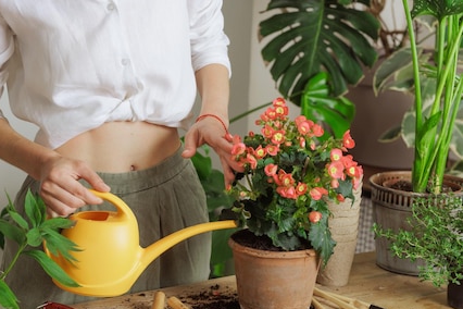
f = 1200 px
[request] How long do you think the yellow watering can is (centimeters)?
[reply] Approx. 27 cm
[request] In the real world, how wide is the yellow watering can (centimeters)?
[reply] Approx. 15 cm
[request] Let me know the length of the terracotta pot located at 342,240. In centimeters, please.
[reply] Approx. 17 cm
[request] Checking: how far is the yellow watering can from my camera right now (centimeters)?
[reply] Approx. 177 cm
